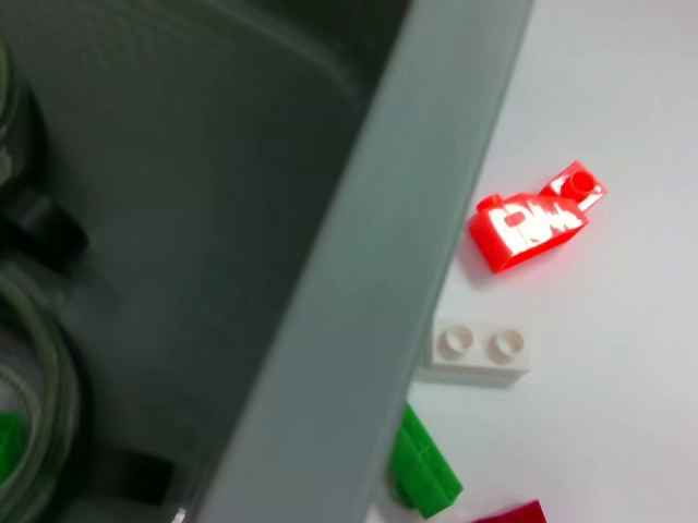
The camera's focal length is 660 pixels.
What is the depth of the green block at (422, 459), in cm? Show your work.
Real span ≈ 1.5 cm
Endpoints: (395, 477), (438, 449)
Span in pixels = √((438 − 395)² + (477 − 449)²) = 51 px
Distance = focal length × real span / span in pixels = 660 × 1.5 / 51 = 19.4 cm
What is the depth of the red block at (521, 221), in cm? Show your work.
Real span ≈ 4.9 cm
Endpoints: (476, 242), (601, 185)
Span in pixels = √((601 − 476)² + (242 − 185)²) = 137 px
Distance = focal length × real span / span in pixels = 660 × 4.9 / 137 = 23.6 cm
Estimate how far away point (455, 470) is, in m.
0.203
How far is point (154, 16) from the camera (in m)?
0.243
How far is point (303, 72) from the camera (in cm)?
24.2
